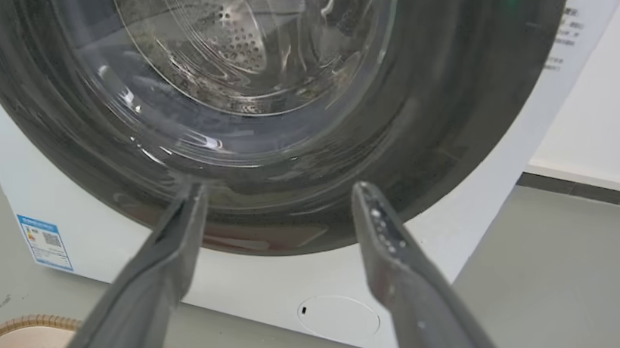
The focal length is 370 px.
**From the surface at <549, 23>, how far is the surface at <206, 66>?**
29.1 centimetres

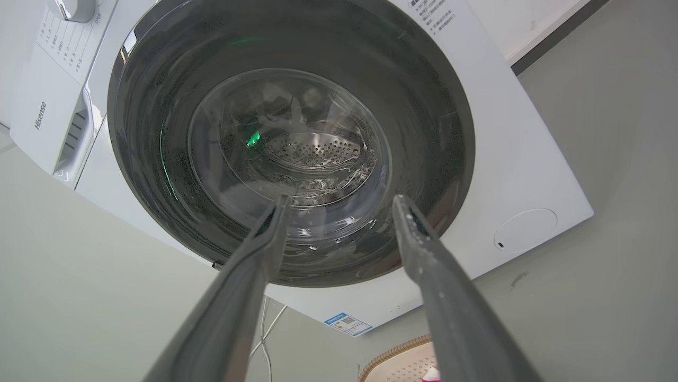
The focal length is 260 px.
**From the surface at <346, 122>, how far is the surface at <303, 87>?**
7.9 centimetres

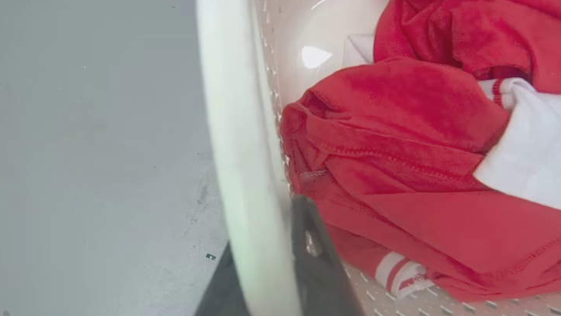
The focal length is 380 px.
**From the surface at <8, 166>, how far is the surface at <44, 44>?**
13.8 centimetres

